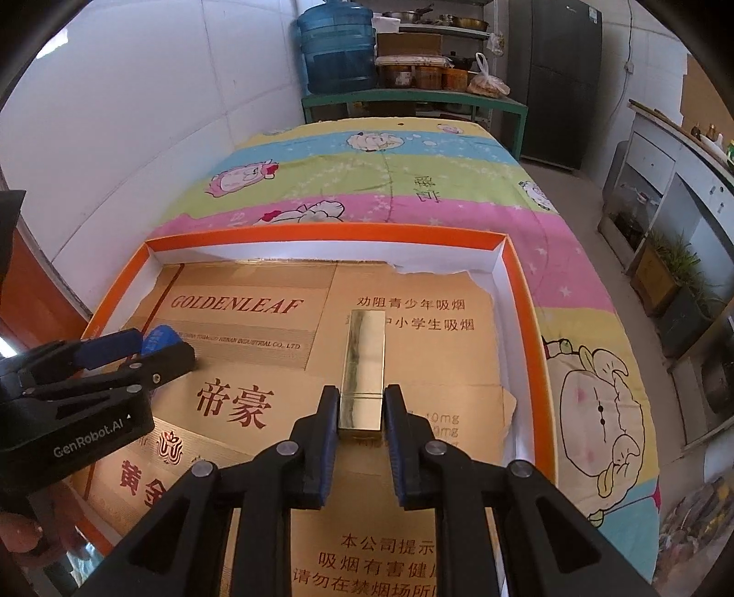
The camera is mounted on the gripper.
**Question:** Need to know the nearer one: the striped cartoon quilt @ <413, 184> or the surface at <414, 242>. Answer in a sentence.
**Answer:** I'd say the surface at <414, 242>.

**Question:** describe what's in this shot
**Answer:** A black gripper has a shiny gold block between its jaws over an orange-rimmed box with printed cardboard in it, set on a colourful cartoon-print cover in a room.

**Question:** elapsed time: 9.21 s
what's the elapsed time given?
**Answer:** 9.21 s

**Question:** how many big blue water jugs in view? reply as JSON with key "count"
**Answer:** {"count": 1}

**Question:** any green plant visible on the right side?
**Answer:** Yes, there's a leafy plant on the right.

